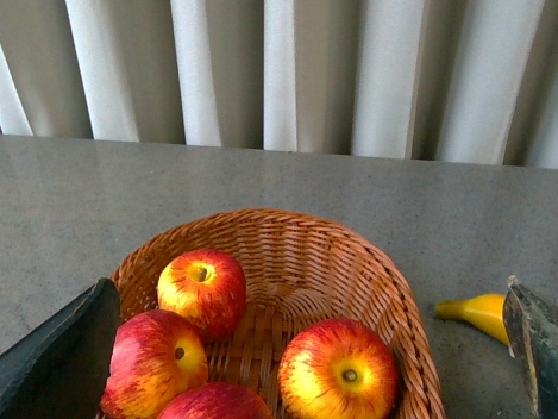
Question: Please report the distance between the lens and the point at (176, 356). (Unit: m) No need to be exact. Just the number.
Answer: 0.30

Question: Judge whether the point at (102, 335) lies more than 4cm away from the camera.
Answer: Yes

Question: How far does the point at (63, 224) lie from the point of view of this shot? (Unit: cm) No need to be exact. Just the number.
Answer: 55

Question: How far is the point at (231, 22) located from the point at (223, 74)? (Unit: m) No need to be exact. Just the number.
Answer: 0.07

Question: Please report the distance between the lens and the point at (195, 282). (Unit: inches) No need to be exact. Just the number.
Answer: 14

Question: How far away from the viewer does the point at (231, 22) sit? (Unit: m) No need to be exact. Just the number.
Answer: 0.61

